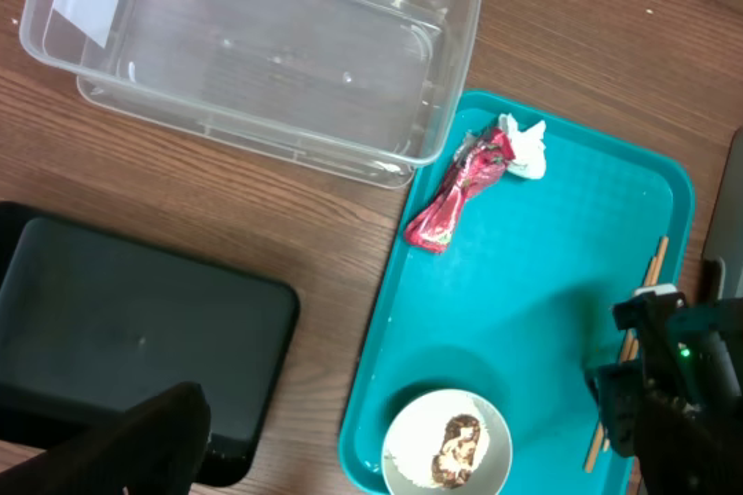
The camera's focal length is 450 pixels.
<question>The tray located at x=494, y=327 doesn't move. Which direction in the frame, up or down, does the bowl located at x=414, y=435 have to travel to reach it?</question>
<answer>Up.</answer>
<question>Should the robot move its gripper left or right to get away from the wrapper?</question>
<answer>Left.</answer>
<question>Which direction, right or left, takes the gripper closer to the tray located at x=494, y=327?</question>
<answer>Right.</answer>
<question>If the wrapper located at x=485, y=157 marks the destination, how far should the bowl located at x=414, y=435 travel left/right, up/down and forward/back as the camera sees it?</question>
<answer>6.6 cm to the right, then 26.5 cm up, then 0.7 cm back.</answer>
